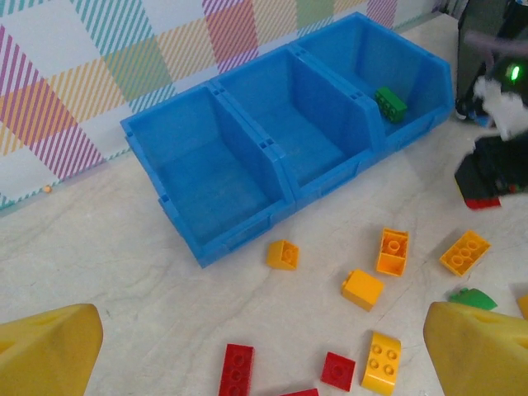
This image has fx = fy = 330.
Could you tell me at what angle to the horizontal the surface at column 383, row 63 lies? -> 87 degrees
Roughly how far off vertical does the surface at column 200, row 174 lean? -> 89 degrees
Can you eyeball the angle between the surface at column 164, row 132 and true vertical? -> 2 degrees
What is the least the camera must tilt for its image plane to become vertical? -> 56 degrees
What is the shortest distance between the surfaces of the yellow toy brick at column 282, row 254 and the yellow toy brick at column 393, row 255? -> 10 cm
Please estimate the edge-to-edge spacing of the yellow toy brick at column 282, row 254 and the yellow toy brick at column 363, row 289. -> 7 cm
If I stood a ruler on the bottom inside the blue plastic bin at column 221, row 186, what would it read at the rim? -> 11 cm
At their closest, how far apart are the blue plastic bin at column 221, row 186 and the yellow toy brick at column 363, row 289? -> 11 cm
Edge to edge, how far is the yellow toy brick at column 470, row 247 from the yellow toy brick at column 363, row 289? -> 9 cm
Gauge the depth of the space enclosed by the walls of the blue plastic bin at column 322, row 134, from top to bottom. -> 11 cm
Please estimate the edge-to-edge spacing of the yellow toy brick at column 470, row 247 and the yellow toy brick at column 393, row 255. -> 5 cm
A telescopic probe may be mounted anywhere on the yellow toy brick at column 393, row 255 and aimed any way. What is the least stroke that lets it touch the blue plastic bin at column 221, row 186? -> 12 cm
